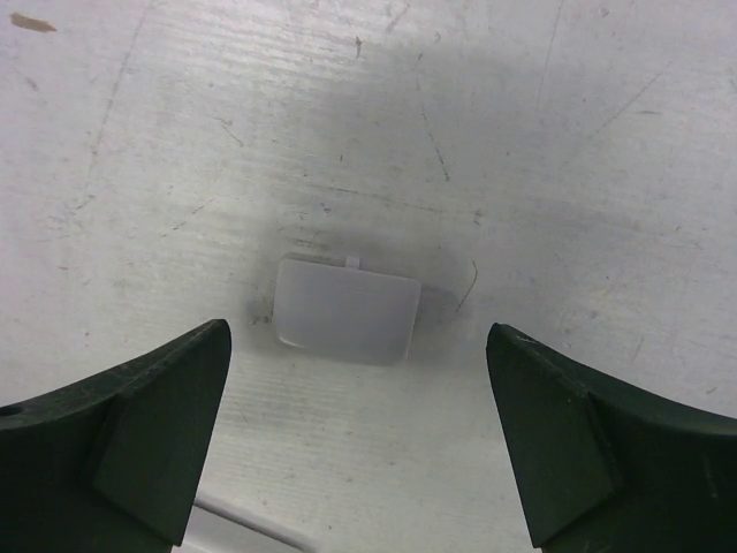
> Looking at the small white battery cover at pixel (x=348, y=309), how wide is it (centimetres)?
The small white battery cover at pixel (x=348, y=309) has a width of 5.1 cm.
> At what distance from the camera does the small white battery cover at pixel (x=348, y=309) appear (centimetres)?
From the viewpoint of this photo, the small white battery cover at pixel (x=348, y=309) is 16.1 cm away.
